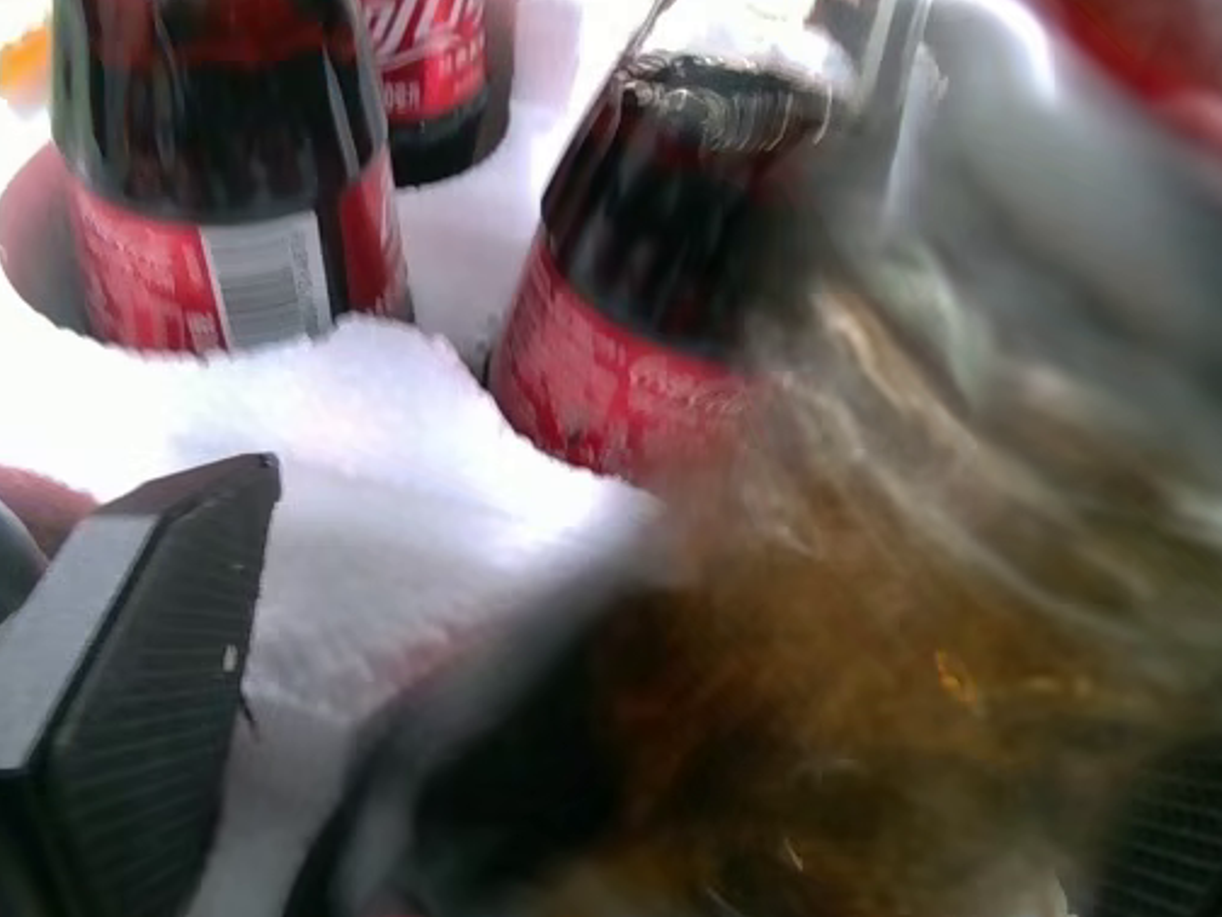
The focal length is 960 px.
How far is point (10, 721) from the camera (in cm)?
6.0
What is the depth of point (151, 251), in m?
0.14
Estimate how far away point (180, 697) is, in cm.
7.7
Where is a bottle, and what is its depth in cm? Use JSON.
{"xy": [217, 107], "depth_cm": 13.5}
